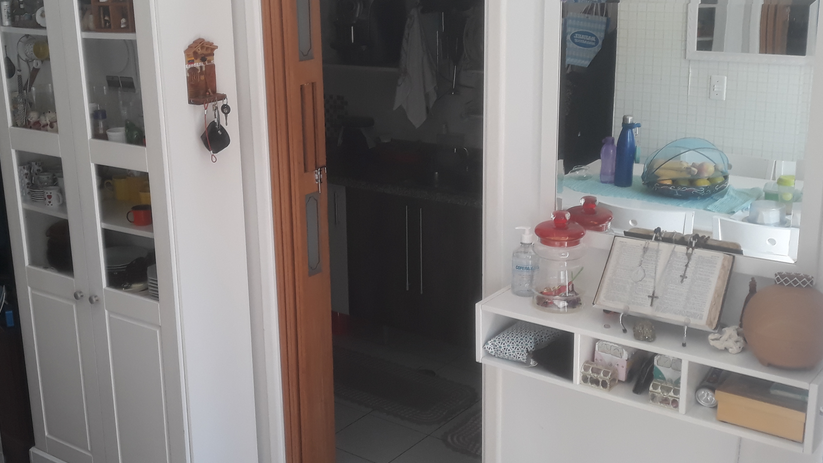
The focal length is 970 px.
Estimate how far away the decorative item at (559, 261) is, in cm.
244.6
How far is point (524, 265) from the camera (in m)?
2.511
